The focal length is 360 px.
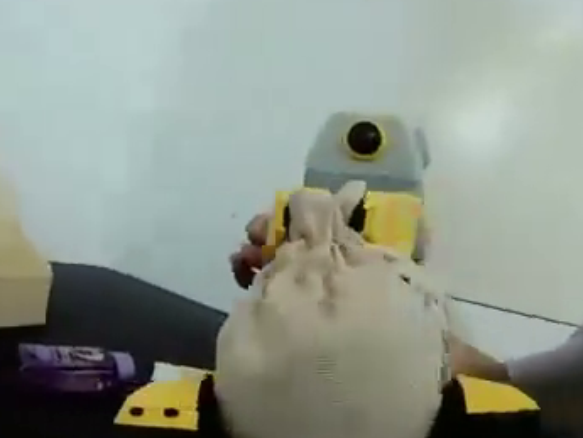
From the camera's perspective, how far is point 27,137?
17.14 inches

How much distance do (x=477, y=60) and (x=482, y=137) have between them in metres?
0.188

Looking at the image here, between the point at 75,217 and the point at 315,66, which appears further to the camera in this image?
the point at 315,66

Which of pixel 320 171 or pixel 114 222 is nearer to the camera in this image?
pixel 320 171

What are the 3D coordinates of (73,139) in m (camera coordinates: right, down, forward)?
(-0.388, -0.138, 0.538)

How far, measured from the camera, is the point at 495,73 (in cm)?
63.4

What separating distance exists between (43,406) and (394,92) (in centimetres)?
72.8

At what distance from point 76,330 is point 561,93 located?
0.973 meters

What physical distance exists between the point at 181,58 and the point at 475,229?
2.448 ft

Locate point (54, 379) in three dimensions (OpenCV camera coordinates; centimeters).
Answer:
(-17.4, 11.4, 19.8)

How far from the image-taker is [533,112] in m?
0.609

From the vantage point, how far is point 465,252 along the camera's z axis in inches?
23.79

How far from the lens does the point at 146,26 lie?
24.27 inches

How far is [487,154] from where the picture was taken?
61.8cm

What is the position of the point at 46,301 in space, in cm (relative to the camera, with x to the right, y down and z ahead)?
(-25.9, 8.5, 30.5)

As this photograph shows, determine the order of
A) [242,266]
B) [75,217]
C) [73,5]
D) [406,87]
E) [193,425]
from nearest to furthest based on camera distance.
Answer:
1. [193,425]
2. [242,266]
3. [73,5]
4. [75,217]
5. [406,87]

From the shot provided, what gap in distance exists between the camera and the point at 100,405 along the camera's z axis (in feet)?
0.710

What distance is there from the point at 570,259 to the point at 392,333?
720 millimetres

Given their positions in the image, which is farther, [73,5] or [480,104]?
[480,104]

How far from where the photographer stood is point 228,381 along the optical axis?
0.083 metres

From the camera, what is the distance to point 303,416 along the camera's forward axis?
0.234ft

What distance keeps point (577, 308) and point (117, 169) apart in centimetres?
99.2

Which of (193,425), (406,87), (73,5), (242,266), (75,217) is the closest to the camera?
(193,425)
